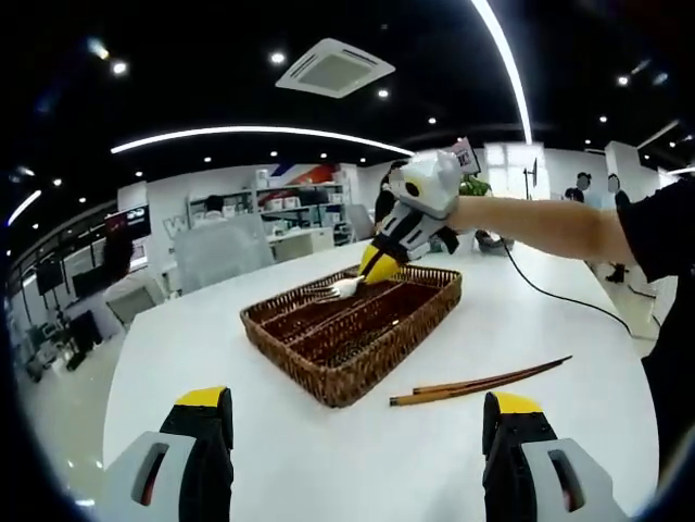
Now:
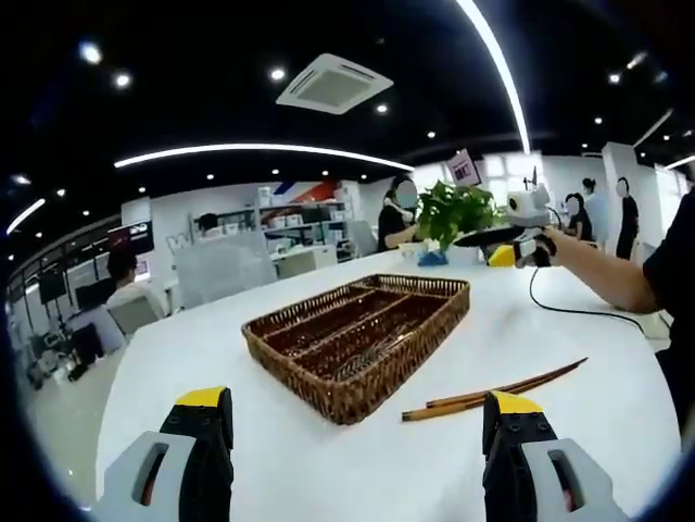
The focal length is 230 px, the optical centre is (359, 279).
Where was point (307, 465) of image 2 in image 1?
[302, 446]
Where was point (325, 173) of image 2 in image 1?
[323, 156]
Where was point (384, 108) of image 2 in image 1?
[386, 93]
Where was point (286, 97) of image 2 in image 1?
[286, 80]
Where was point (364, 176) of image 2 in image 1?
[363, 160]
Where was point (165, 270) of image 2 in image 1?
[162, 253]
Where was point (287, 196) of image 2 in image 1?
[284, 178]
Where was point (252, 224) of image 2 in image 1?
[249, 206]
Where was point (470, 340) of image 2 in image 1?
[459, 331]
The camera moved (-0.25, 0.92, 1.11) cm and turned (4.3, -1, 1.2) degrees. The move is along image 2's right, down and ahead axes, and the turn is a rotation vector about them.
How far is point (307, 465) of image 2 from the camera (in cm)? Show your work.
Same point in image 1: (302, 446)
Lens distortion: too large to triangulate
Estimated depth ≈ 13.3 cm
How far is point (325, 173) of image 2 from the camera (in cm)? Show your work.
Same point in image 1: (323, 156)
Lens distortion: too large to triangulate
Estimated depth ≈ 516.0 cm
